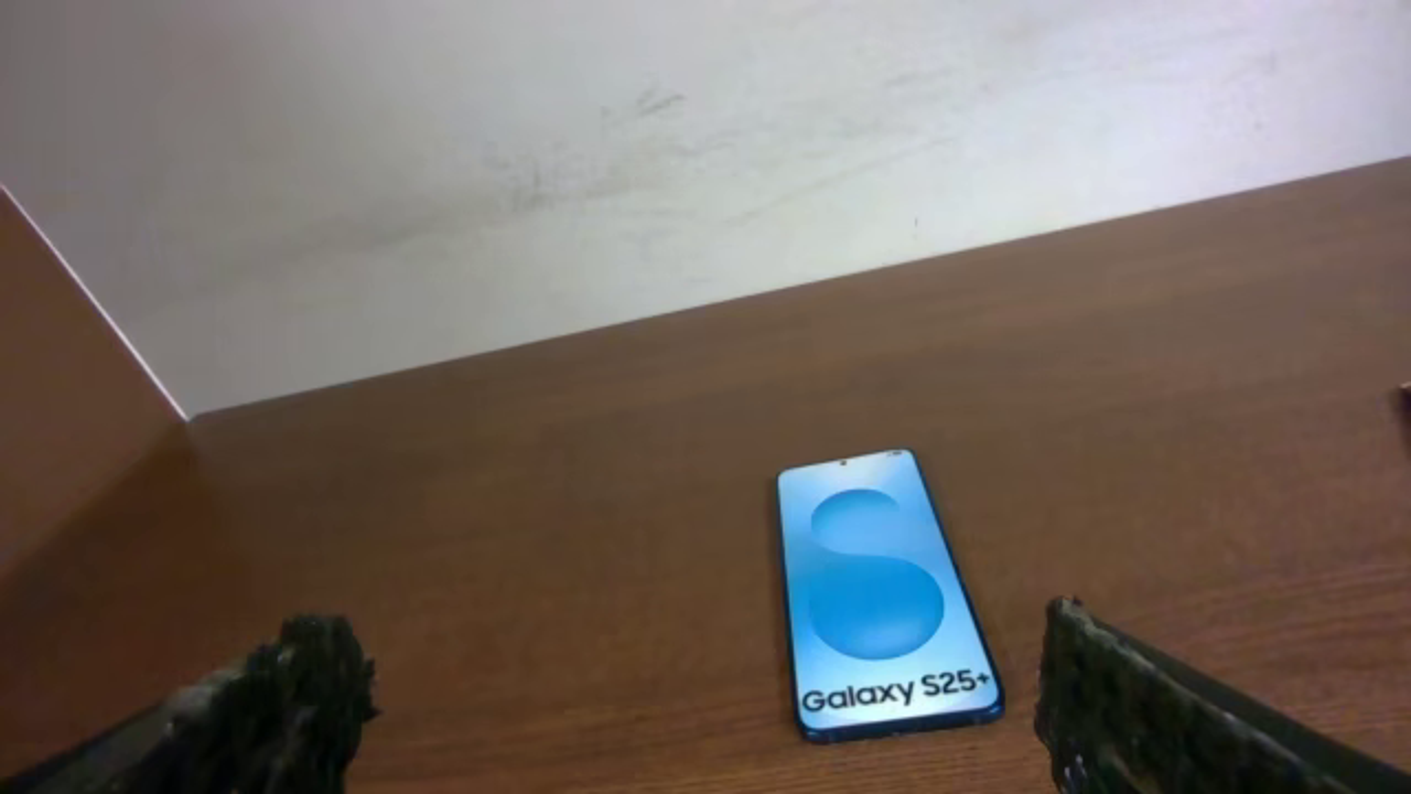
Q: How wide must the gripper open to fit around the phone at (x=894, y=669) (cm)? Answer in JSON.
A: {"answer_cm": 7.5}
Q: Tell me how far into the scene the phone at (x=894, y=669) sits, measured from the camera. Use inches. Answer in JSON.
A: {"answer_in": 10.9}
